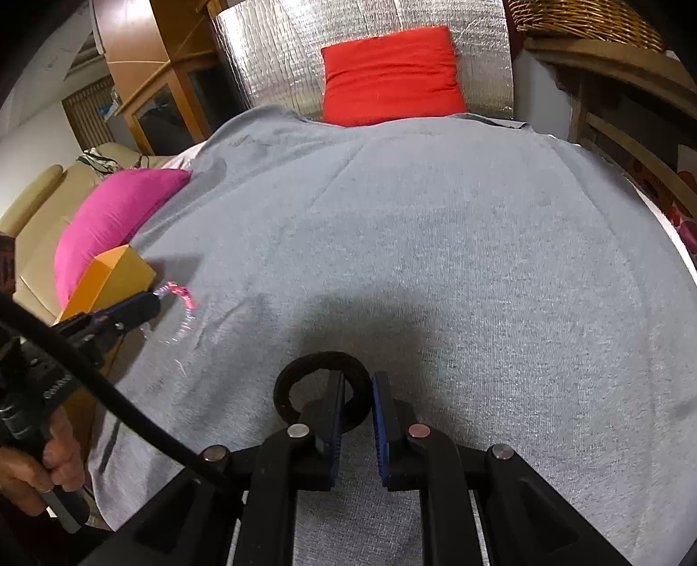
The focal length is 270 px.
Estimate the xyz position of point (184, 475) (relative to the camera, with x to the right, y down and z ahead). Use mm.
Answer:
(-48, 53, 53)

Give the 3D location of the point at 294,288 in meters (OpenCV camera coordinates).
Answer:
(-0.044, 0.005, 0.218)

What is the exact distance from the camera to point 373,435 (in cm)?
12.9

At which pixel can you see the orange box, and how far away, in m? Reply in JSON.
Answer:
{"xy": [122, 268], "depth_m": 0.251}

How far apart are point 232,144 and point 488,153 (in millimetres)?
545

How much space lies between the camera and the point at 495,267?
0.617 ft

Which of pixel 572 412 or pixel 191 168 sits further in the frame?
pixel 191 168

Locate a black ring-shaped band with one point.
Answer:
(288, 385)

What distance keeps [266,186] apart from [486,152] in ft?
1.114

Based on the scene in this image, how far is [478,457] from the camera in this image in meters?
0.066

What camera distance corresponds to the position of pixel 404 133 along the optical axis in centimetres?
44.2

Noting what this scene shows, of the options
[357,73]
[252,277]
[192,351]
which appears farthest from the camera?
[357,73]

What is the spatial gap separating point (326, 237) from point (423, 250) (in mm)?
93

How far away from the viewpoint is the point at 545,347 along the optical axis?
5.38 inches

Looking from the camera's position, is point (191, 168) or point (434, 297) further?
point (191, 168)

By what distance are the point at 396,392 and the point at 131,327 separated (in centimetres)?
18.1

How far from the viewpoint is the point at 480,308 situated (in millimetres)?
167

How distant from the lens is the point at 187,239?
366mm

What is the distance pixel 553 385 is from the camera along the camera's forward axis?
0.119 meters
